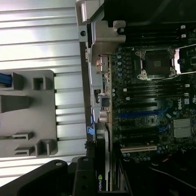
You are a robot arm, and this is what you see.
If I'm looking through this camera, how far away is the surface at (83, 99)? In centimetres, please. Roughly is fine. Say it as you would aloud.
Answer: thirty-nine centimetres
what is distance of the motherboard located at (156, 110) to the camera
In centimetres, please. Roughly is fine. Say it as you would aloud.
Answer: thirty-nine centimetres
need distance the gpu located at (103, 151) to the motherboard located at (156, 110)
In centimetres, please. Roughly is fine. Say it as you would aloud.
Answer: twenty-eight centimetres
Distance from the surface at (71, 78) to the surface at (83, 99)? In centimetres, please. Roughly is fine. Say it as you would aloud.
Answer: six centimetres
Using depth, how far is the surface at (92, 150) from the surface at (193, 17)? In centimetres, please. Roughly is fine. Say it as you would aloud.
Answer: thirty-eight centimetres
